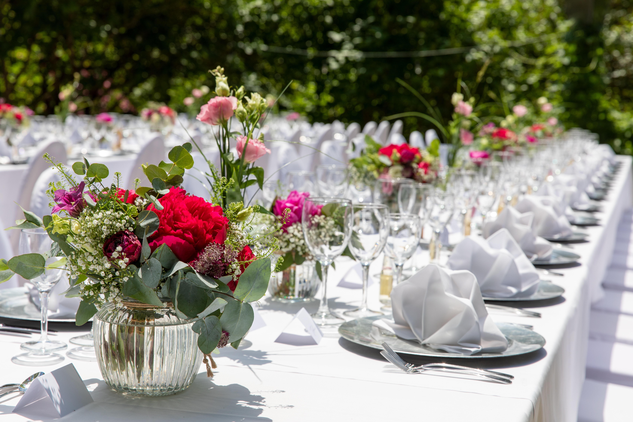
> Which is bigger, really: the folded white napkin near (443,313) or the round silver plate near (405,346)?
the round silver plate
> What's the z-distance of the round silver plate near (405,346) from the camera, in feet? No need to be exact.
approximately 5 feet
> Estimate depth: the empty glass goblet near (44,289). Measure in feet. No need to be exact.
approximately 5 feet
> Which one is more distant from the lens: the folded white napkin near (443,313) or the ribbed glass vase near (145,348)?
the folded white napkin
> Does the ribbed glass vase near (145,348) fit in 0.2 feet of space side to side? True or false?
false
